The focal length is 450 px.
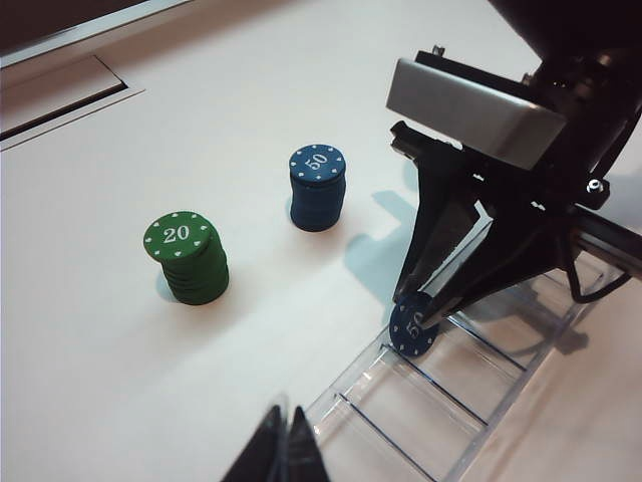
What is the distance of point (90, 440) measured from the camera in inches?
9.64

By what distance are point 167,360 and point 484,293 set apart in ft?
0.615

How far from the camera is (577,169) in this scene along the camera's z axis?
0.644ft

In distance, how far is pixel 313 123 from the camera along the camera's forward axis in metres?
0.424

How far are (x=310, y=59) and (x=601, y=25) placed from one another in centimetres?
37.1

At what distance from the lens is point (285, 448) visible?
8.9cm

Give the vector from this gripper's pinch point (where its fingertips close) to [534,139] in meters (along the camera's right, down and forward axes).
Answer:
(0.082, -0.075, 0.069)

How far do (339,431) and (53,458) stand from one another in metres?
0.151

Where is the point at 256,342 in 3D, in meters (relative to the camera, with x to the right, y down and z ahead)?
(-0.045, 0.062, 0.279)

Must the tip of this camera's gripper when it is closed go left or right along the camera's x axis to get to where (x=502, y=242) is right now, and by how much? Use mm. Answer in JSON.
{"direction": "right", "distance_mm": 92}

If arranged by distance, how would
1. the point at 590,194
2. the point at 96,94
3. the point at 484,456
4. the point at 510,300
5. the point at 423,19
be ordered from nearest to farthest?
the point at 590,194
the point at 484,456
the point at 510,300
the point at 96,94
the point at 423,19

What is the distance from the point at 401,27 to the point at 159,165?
32.9 centimetres

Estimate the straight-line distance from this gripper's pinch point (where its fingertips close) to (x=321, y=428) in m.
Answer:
0.162

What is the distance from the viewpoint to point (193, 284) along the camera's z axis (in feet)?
0.924

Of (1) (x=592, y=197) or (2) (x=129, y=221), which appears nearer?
(1) (x=592, y=197)

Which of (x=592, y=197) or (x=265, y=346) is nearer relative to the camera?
(x=592, y=197)

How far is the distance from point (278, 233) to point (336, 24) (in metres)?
0.331

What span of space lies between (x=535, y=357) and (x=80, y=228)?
12.89 inches

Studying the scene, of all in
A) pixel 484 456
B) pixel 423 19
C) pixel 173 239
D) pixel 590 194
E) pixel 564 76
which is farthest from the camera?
pixel 423 19

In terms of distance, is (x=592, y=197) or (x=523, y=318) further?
(x=523, y=318)

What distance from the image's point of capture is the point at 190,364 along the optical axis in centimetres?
27.2

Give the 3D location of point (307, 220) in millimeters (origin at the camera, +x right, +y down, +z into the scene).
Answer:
(-16, -16, 329)

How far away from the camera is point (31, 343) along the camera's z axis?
11.17 inches

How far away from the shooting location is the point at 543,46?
0.181m

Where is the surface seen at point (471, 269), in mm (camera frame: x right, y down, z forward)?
(71, 14, 229)

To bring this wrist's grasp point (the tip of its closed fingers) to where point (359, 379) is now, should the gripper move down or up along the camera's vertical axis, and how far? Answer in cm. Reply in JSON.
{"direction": "down", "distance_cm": 4.1}

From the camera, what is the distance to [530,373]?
0.261 metres
